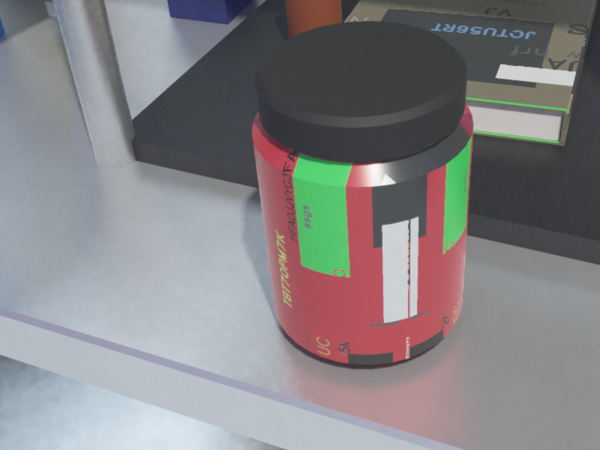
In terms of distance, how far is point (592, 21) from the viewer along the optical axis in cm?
45.6

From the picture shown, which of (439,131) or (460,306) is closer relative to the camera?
(439,131)

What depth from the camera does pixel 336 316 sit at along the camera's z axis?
0.895 ft

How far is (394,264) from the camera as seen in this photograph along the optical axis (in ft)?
0.84

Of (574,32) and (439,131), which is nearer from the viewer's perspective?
(439,131)

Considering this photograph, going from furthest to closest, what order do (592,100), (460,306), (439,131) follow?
(592,100) → (460,306) → (439,131)

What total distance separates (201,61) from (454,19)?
0.14 metres

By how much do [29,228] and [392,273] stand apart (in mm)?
182

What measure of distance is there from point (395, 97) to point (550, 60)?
0.18 meters

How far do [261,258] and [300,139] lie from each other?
4.33 inches

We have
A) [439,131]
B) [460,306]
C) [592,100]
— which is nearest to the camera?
[439,131]

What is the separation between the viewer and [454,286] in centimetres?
28.3

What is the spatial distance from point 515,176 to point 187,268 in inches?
5.53

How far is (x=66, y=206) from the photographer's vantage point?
1.242ft

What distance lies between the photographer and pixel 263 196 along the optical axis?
10.53 inches

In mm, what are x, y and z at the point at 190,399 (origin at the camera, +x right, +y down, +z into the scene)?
(-40, 63, 308)

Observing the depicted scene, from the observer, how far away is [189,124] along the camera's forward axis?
404 mm

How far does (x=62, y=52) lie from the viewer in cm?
50.0

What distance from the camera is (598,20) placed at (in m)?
0.46

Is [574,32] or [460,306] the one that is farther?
[574,32]

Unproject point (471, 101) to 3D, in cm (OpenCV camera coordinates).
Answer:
(7.5, -5.4, 36.9)

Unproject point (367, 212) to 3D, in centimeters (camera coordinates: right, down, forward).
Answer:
(1.9, -0.4, 24.4)

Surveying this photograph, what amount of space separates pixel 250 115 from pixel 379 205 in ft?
0.58
